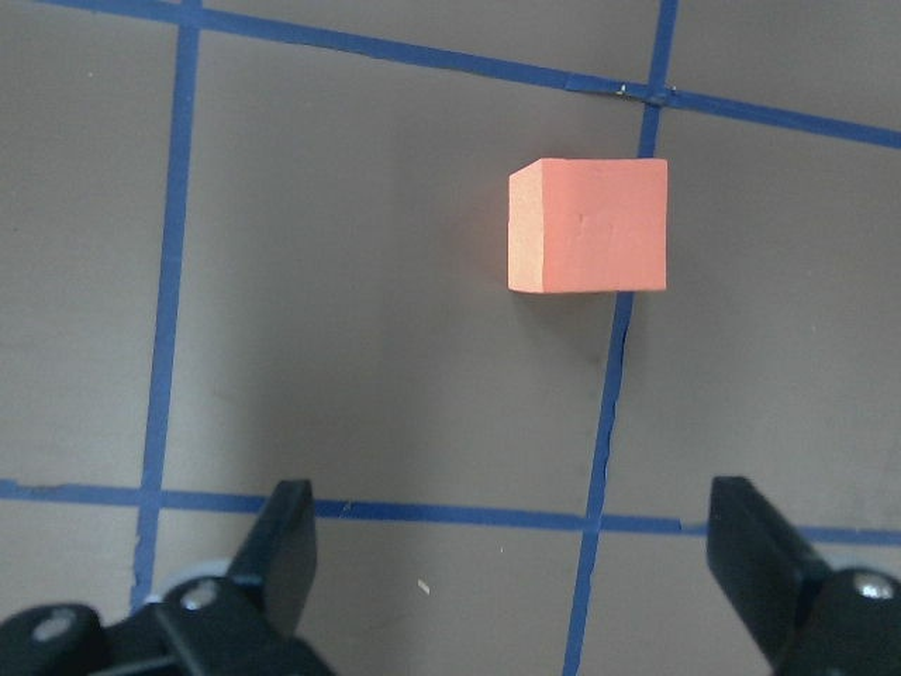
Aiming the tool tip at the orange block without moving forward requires 41 mm to the right and 55 mm up.
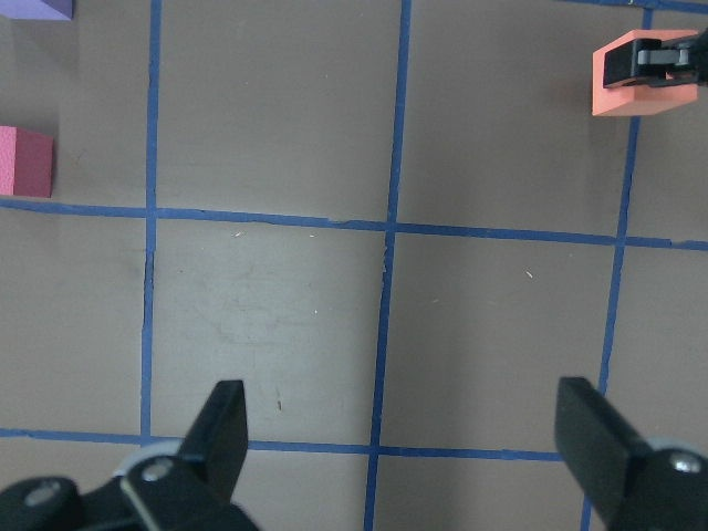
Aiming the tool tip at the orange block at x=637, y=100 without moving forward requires 218 mm to the right and 117 mm up.
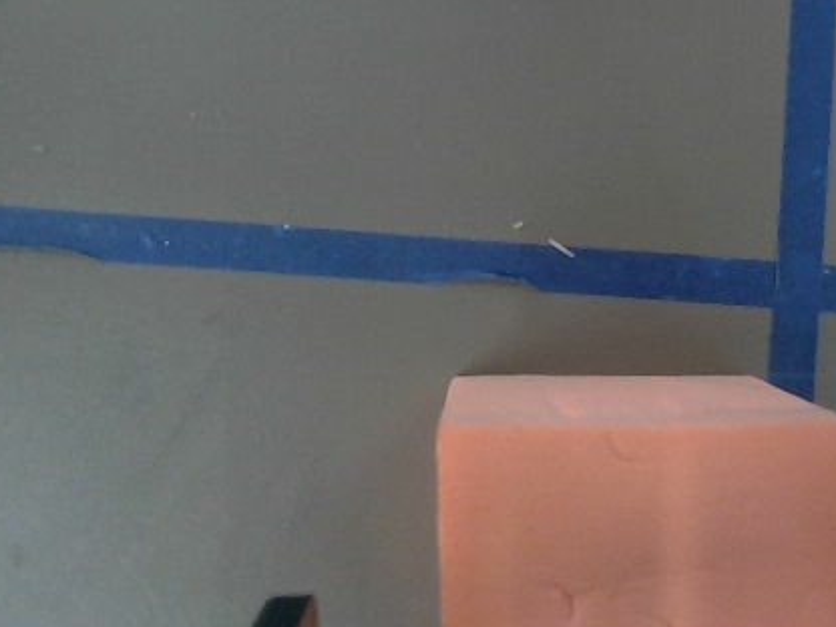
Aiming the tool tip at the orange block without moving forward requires 5 mm to the right and 24 mm up.
